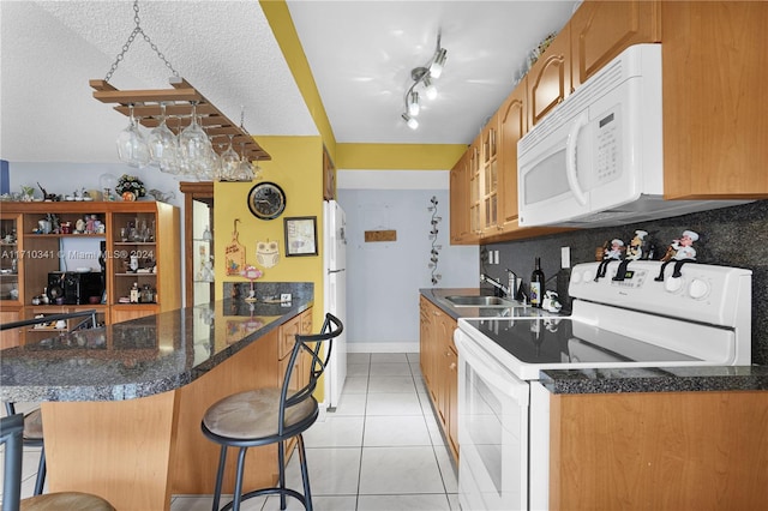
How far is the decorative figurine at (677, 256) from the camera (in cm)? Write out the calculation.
Edge pixels: (684, 230), (663, 280)
True size ≈ 18.1 cm
Size in the image = √((684 − 663)² + (280 − 230)²) = 54 px
Focal length ≈ 370 px
Distance = focal length × true size ÷ size in the image = 370 × 18.1 ÷ 54 = 124.0 cm
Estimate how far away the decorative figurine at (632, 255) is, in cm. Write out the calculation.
Edge pixels: (642, 230), (622, 281)
True size ≈ 21.5 cm
Size in the image = √((642 − 622)² + (281 − 230)²) = 55 px
Distance = focal length × true size ÷ size in the image = 370 × 21.5 ÷ 55 = 144.6 cm
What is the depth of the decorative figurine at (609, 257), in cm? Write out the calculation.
Edge pixels: (621, 239), (595, 280)
True size ≈ 20.6 cm
Size in the image = √((621 − 595)² + (280 − 239)²) = 49 px
Distance = focal length × true size ÷ size in the image = 370 × 20.6 ÷ 49 = 155.6 cm
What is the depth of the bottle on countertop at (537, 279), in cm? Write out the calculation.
Edge pixels: (538, 257), (536, 307)
True size ≈ 31.8 cm
Size in the image = √((538 − 536)² + (307 − 257)²) = 50 px
Distance = focal length × true size ÷ size in the image = 370 × 31.8 ÷ 50 = 235.3 cm
